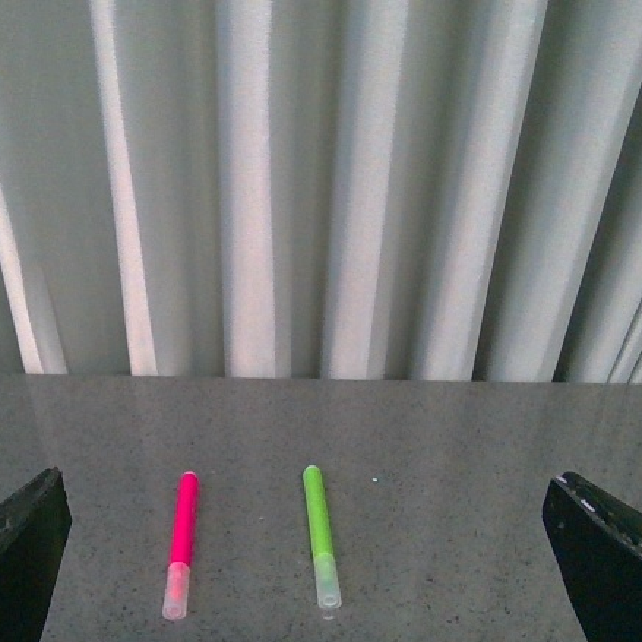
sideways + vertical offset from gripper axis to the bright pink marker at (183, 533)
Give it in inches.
Left: 2.3 in, down: 10.5 in.
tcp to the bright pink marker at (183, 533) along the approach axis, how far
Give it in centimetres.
Approximately 24.0 cm.
